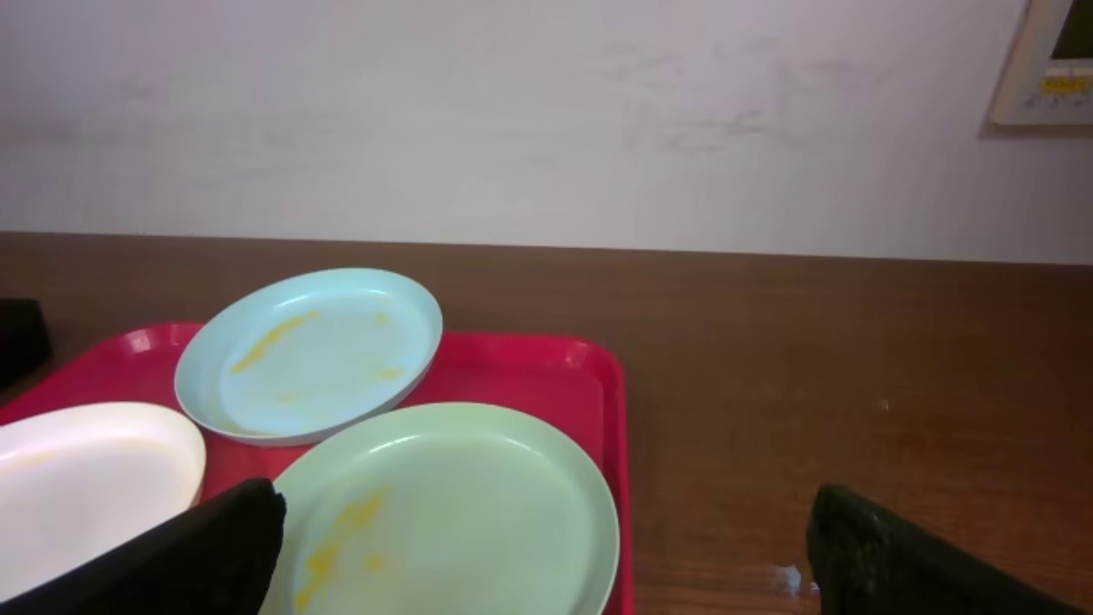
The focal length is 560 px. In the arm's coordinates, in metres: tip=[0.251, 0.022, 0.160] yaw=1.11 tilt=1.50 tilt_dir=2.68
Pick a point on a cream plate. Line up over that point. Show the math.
Cream plate: at (86, 479)
Going straight down, the gripper lands: below the image
Error right in the image ≈ -0.278 m
Error up in the image ≈ 0.171 m
Image right, in the arm's axes = (cos(yaw), sin(yaw)) = (cos(1.11), sin(1.11)) = (0.445, 0.896)
Image up, in the arm's axes = (-sin(yaw), cos(yaw)) = (-0.896, 0.445)
Move = error right · image right + error up · image up = -0.278 · (0.445, 0.896) + 0.171 · (-0.896, 0.445) = (-0.277, -0.173) m
Target = tip + move = (0.251, 0.022) + (-0.277, -0.173) = (-0.026, -0.151) m
Length of the move = √((-0.277)² + (-0.173)²) = 0.327 m
Lined up before moving (within 0.02 m)? 0.327 ≥ 0.02, so no
